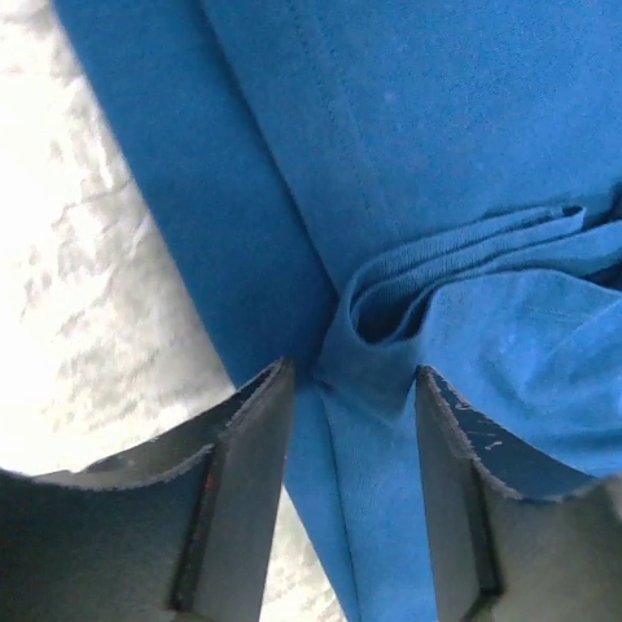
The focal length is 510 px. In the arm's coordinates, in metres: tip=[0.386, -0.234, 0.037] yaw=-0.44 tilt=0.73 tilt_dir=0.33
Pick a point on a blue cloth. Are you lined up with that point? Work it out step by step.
Blue cloth: pixel (486, 191)
Where the gripper would land if lowered vertically: (336, 359)
Error right in the image ~ 0.060 m
Error up in the image ~ 0.047 m
Image right, in the arm's axes = (cos(yaw), sin(yaw)) = (cos(-0.44), sin(-0.44)) = (0.905, -0.426)
Image up, in the arm's axes = (-sin(yaw), cos(yaw)) = (0.426, 0.905)
Move = error right * image right + error up * image up = 0.060 * (0.905, -0.426) + 0.047 * (0.426, 0.905) = (0.074, 0.017) m
New position = tip + move = (0.386, -0.234) + (0.074, 0.017) = (0.460, -0.217) m
Distance to move = sqrt(0.074**2 + 0.017**2) = 0.076 m
Lined up (within 0.02 m)? 0.076 >= 0.02, so no
